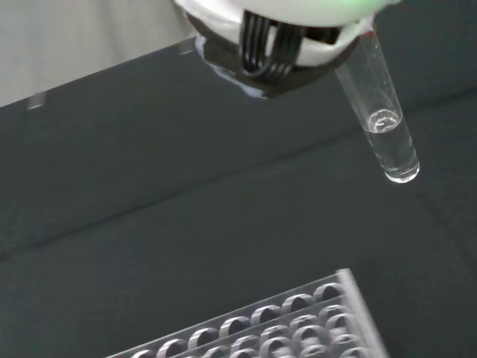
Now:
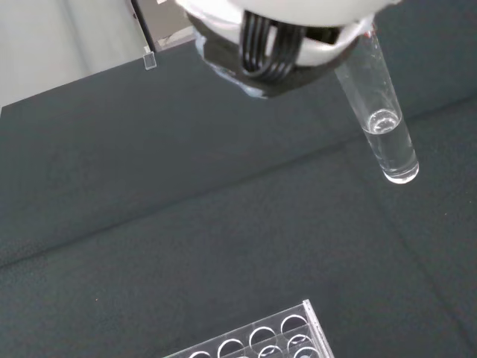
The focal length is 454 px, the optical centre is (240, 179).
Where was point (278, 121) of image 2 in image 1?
[311, 102]
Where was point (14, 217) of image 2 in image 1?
[55, 196]
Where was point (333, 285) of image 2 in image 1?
[369, 259]
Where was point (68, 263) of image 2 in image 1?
[107, 239]
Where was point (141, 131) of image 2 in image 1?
[176, 114]
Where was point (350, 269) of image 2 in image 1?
[387, 244]
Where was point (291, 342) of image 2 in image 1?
[330, 310]
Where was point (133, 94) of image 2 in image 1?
[166, 79]
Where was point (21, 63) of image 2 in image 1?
[57, 52]
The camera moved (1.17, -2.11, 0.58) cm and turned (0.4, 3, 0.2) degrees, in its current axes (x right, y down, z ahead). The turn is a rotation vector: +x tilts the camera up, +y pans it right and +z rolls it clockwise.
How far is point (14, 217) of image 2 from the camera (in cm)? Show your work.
Same point in image 1: (55, 196)
Lens distortion: small
With the camera's turn undone = (55, 196) rotated by (-0.4, -3, -0.2) degrees = (27, 200)
Disparity in y = 200 - 217 = -17 px
Pixels from centre = 200 - 179 = 21 px
Depth = (focal length * move down - pixels from centre * move ahead) / disparity = (454 * (-2.11) - 21 * 0.58) / (-17) = (-957.94 - 12.18) / (-17) = -970.12 / (-17) = 57.1 cm
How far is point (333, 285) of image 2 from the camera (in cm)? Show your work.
Same point in image 1: (369, 259)
Lens distortion: small
With the camera's turn undone = (369, 259) rotated by (-0.4, -3, -0.2) degrees = (344, 261)
Disparity in y = 261 - 285 = -24 px
Pixels from centre = 261 - 179 = 82 px
Depth = (focal length * move down - pixels from centre * move ahead) / disparity = (454 * (-2.11) - 82 * 0.58) / (-24) = (-957.94 - 47.56) / (-24) = -1005.5 / (-24) = 41.9 cm
